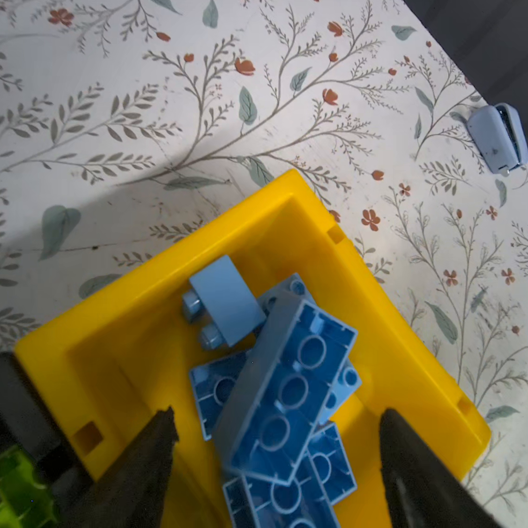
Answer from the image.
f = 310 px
Gripper needs to go left or right to reach the yellow bin at (408, 357)? Tell me briefly.
=> Right, no doubt.
fingertips to the yellow bin at (408, 357), forward component along the gripper's axis only? Tell me briefly.
=> 3.5 centimeters or so.
